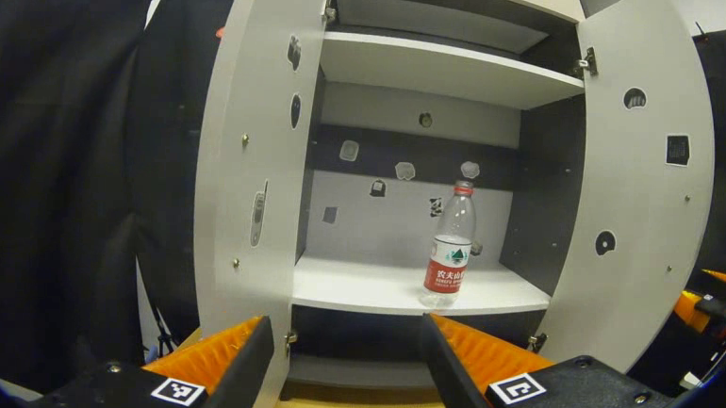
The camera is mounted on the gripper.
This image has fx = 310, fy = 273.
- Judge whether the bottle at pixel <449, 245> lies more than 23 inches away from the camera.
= no
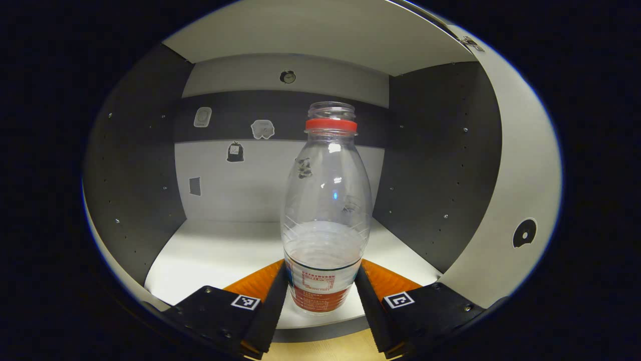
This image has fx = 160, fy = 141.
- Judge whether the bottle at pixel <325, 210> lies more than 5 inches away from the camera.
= no
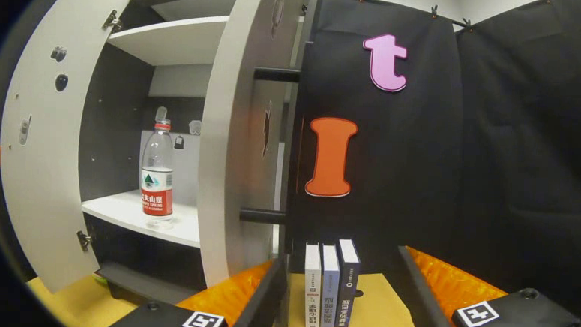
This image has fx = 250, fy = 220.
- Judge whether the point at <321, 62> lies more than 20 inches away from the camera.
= yes
